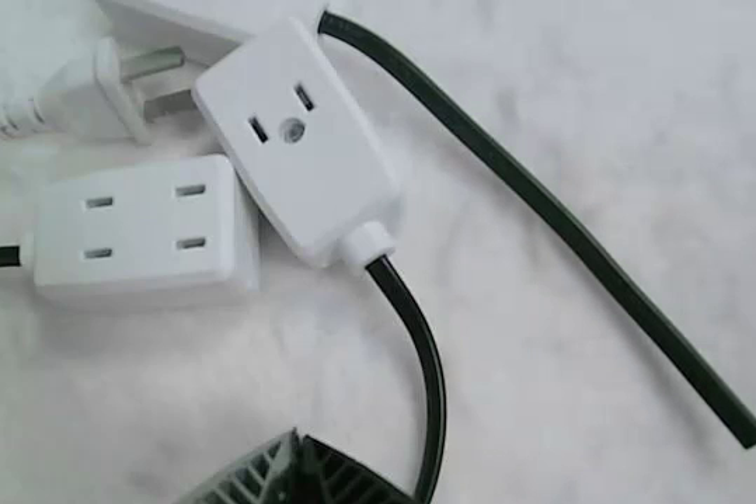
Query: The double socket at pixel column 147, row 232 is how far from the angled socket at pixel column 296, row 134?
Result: about 4 cm
